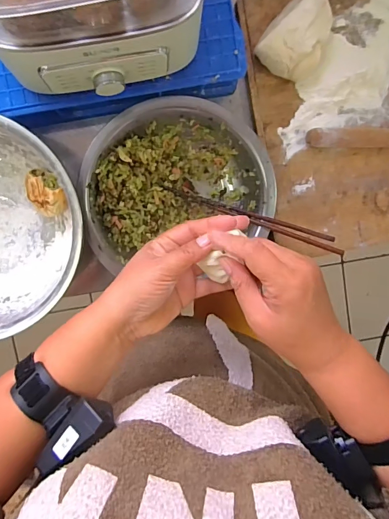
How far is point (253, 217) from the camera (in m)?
0.538
